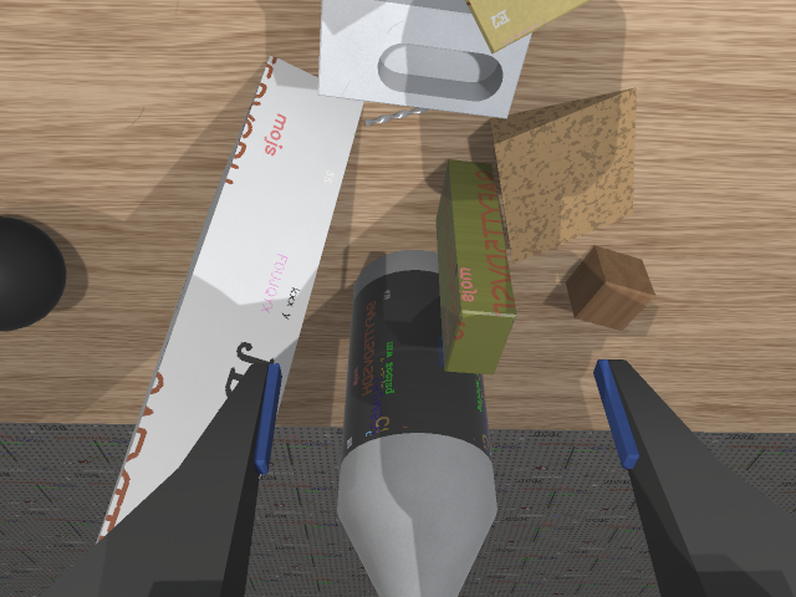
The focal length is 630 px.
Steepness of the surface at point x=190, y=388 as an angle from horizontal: 65°
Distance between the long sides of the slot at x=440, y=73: 0.017 m
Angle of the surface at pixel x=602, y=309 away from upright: 90°
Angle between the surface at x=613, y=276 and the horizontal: 89°
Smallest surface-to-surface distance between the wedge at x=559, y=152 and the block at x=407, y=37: 0.026 m
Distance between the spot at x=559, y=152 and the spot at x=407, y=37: 0.097 m
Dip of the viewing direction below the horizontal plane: 43°
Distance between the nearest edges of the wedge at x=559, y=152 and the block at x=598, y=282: 0.015 m
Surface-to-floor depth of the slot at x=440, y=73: 0.013 m
